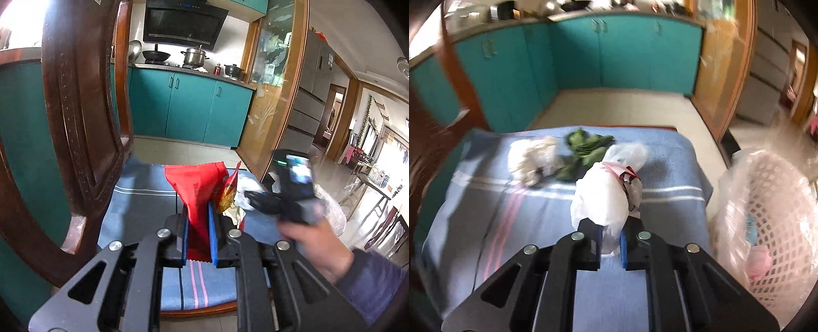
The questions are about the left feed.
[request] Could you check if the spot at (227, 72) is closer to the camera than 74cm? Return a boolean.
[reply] false
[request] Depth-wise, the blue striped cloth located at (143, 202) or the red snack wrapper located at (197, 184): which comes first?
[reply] That's the red snack wrapper.
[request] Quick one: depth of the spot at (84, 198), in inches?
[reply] That's 6.3in.
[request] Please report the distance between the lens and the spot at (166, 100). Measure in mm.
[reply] Looks like 1432mm.
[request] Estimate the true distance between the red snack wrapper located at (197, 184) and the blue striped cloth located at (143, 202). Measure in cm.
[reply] Roughly 26.2cm in a straight line.
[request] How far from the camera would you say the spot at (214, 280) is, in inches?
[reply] Looks like 7.9in.
